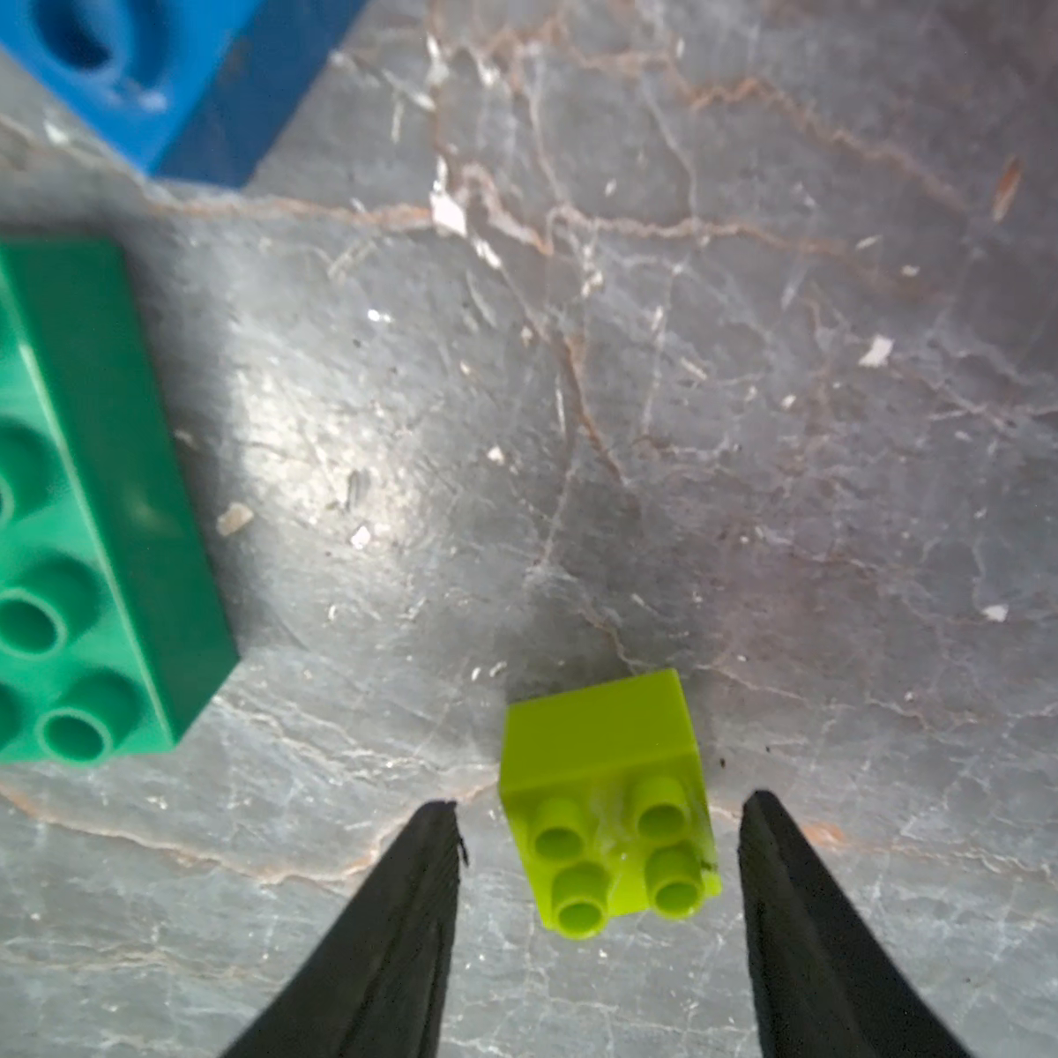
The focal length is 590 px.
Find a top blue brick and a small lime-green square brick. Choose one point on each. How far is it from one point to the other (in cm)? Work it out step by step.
Top blue brick: pixel (186, 78), depth ≈ 5.7 cm
Small lime-green square brick: pixel (603, 787), depth ≈ 8.9 cm
Difference in the image plane ≈ 8.7 cm
Depth difference = 8.9 - 5.7 = 3.2 cm
Distance = √(difference in the image plane² + depth difference²) = √(8.7² + 3.2²) = 9.3 cm
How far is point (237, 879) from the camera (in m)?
0.120
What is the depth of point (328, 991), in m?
0.061
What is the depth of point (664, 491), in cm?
9.5
